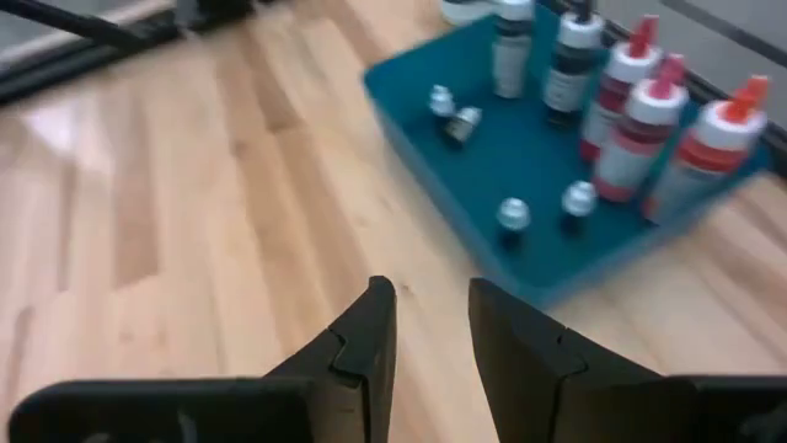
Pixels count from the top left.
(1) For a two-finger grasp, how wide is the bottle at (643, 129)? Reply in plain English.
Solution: Roughly 3.3 cm.
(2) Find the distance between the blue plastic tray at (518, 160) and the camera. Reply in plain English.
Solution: That's 36.5 cm.
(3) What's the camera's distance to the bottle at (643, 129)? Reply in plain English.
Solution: Somewhere near 26.4 cm.
